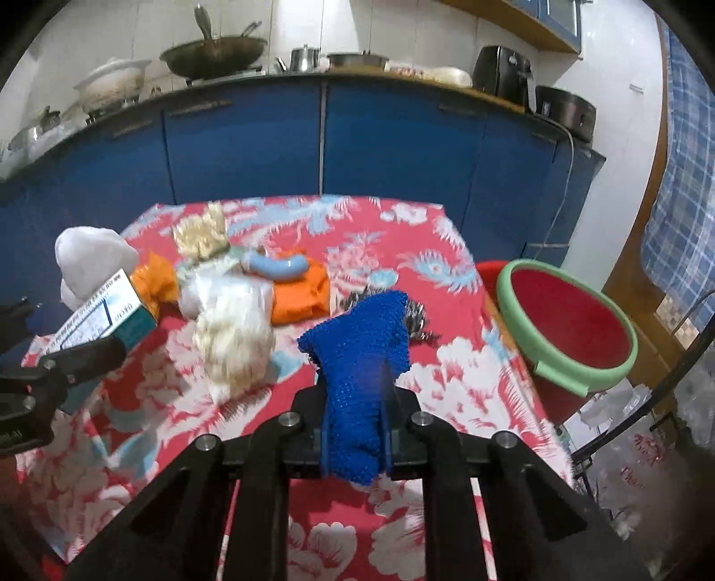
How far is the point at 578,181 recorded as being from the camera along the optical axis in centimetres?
81.5

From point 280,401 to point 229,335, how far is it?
0.188 feet

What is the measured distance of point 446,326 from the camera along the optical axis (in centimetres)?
22.8

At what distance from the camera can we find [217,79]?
0.399m

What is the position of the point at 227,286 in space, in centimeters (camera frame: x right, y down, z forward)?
(-8.2, -0.7, 16.2)

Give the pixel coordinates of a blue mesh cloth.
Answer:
[361, 370]

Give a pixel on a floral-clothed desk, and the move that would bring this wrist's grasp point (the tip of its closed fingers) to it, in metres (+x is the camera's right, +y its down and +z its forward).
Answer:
[402,214], offset (0.072, -0.165, 0.280)

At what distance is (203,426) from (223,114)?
0.615 metres

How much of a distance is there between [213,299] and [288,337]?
7.4 cm

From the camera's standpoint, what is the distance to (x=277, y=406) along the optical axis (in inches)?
6.58

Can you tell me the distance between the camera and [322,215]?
15.49 inches

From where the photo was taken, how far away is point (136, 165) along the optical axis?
0.451 m

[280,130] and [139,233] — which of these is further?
[280,130]

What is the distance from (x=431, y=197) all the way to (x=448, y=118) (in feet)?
0.793

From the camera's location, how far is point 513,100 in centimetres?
70.0

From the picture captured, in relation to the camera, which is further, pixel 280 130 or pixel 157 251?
pixel 280 130

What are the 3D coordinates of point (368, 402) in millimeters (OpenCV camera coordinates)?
(4, 35, 87)

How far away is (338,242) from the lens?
13.03 inches

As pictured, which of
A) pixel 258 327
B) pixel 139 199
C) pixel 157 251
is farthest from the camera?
pixel 139 199
